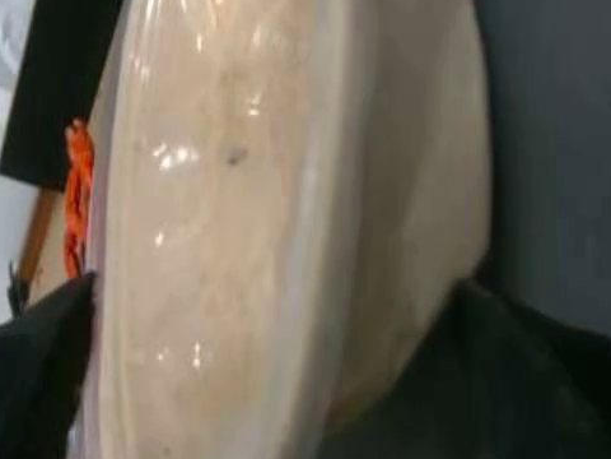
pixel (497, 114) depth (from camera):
162 mm
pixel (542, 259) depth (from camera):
141 mm
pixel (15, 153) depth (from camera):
627 mm
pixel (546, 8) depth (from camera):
155 mm
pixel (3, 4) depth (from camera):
609 mm
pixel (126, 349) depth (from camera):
175 mm
